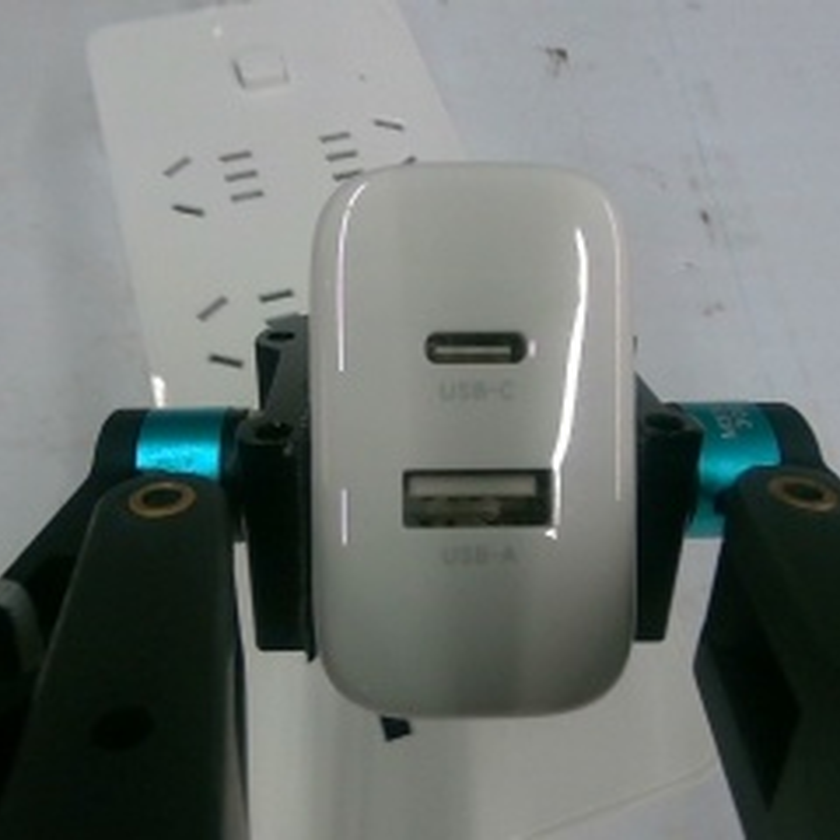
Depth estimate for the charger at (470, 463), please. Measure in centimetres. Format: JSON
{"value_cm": 7.7}
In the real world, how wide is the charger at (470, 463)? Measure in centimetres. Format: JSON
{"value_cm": 3.3}
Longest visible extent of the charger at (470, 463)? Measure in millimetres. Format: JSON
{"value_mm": 57}
